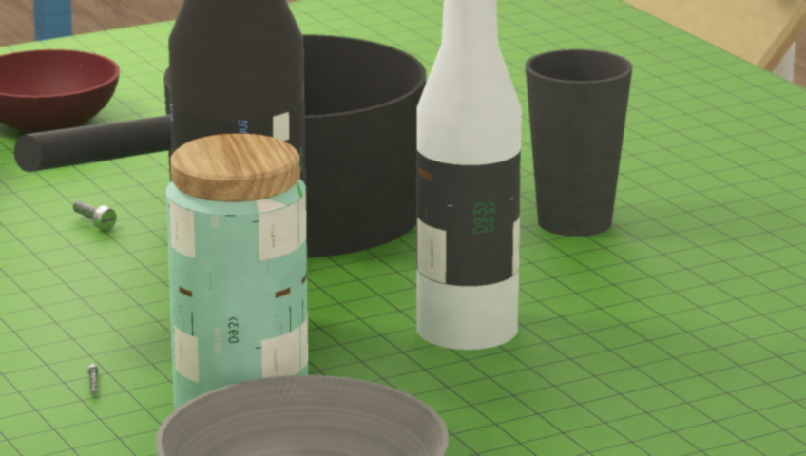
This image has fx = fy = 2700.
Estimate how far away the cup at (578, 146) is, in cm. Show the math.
True size ≈ 12.2 cm
Edge pixels: (578, 49), (578, 236)
Size in pixels = 236 − 49 = 187 px
Depth = focal length × true size / size in pixels = 2700 × 12.2 / 187 = 176.1 cm
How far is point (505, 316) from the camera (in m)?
1.580
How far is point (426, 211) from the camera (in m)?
1.559
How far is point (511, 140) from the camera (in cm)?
154.2
